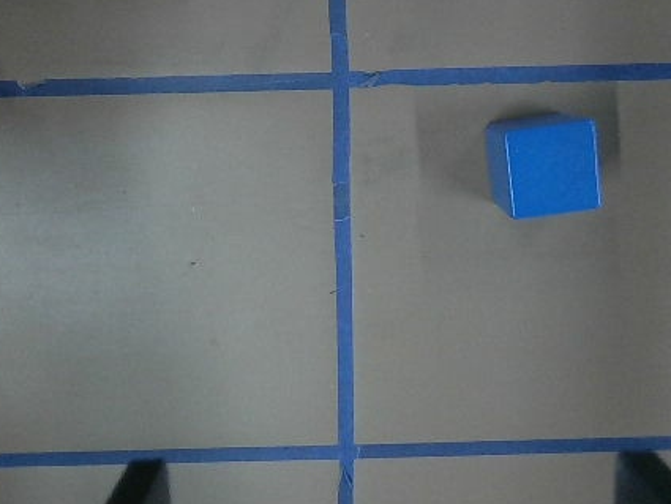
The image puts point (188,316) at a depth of 46.5cm.
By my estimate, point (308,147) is 43.9cm from the camera.
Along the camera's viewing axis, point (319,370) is 47.5cm out.
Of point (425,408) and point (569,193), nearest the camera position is point (569,193).
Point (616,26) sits 42.3cm from the camera.
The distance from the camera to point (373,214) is 45.0cm.
